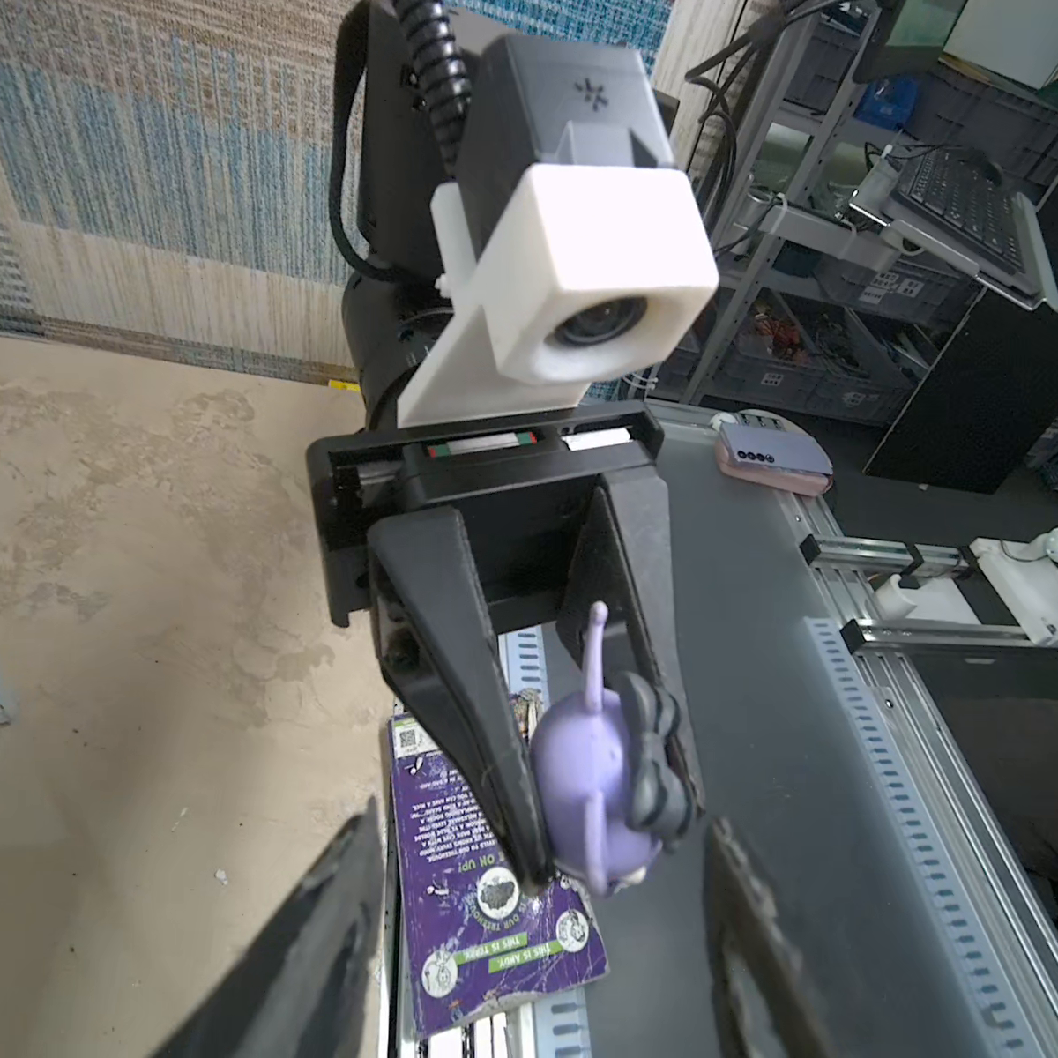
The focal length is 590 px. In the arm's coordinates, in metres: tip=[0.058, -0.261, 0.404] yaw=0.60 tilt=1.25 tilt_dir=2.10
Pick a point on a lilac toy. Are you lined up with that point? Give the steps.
Lilac toy: pixel (606, 853)
Going straight down, the gripper lands: below the image
Offset right in the image ≈ 0.017 m
Offset up in the image ≈ 0.007 m
Image right, in the arm's axes = (cos(yaw), sin(yaw)) = (cos(0.60), sin(0.60)) = (0.825, 0.565)
Image up, in the arm's axes = (-sin(yaw), cos(yaw)) = (-0.565, 0.825)
Move = offset right × image right + offset up × image up = 0.017 × (0.825, 0.565) + 0.007 × (-0.565, 0.825) = (0.010, 0.015) m
Target = tip + move = (0.058, -0.261) + (0.010, 0.015) = (0.068, -0.246) m
Distance to move = √(0.010² + 0.015²) = 0.018 m
Lined up (within 0.02 m)? 0.018 < 0.02, so yes
